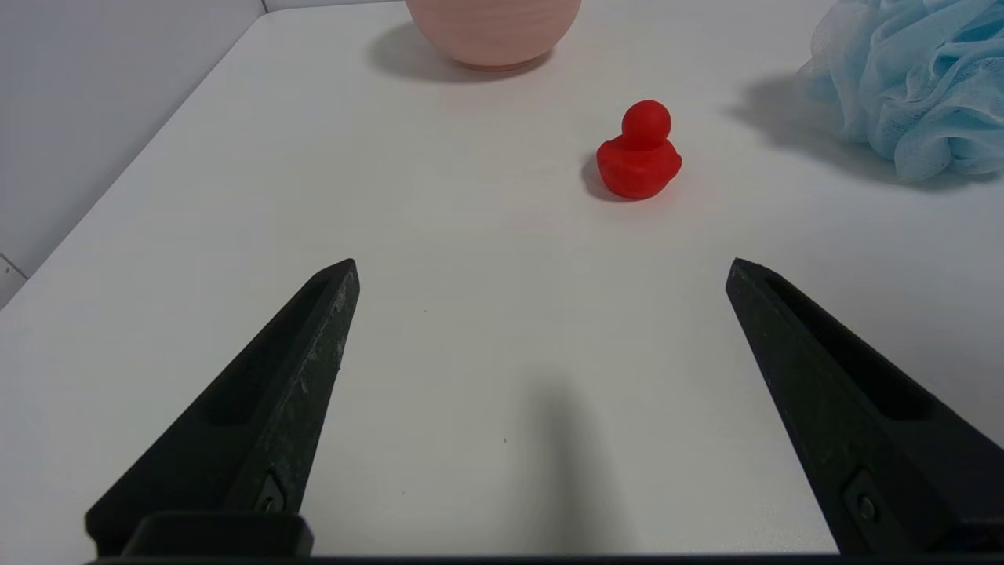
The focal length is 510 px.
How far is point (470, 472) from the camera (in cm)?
17.2
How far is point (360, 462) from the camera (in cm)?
17.6
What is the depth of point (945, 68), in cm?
24.5
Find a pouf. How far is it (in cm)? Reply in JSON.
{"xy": [910, 78], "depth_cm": 25.0}
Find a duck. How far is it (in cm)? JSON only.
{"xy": [639, 153], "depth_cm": 26.0}
